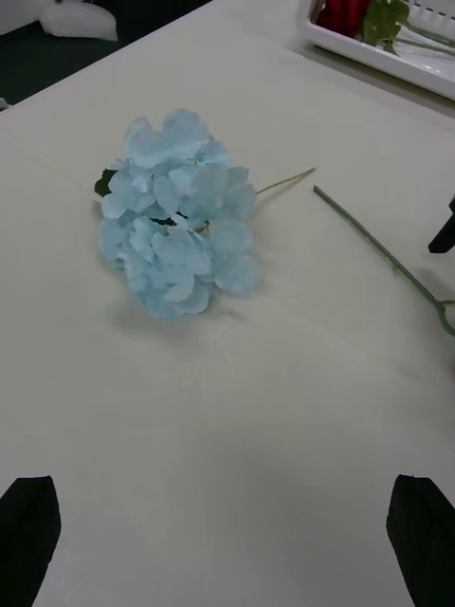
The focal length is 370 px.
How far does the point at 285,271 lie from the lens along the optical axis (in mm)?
383

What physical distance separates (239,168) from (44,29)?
2265 millimetres

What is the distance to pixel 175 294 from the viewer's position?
313 millimetres

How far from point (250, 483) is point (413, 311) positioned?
236 millimetres

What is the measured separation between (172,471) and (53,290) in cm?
19.1

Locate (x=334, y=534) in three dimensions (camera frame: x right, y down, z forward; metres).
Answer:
(0.078, 0.166, 0.264)

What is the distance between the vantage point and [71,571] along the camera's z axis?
0.771 feet

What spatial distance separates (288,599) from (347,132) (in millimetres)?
542

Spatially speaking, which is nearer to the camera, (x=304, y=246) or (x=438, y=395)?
(x=438, y=395)

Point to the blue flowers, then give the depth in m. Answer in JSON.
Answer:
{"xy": [175, 228], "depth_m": 0.281}

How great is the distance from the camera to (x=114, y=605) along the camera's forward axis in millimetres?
229

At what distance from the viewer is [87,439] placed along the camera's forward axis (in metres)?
0.277

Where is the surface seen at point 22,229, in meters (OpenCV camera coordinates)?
(-0.203, -0.075, 0.369)

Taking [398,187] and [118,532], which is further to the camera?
[398,187]

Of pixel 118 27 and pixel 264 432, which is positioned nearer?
pixel 264 432

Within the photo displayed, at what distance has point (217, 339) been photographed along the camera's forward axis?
1.092ft

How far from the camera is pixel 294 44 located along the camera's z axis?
0.650 metres

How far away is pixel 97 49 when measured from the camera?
189.2cm
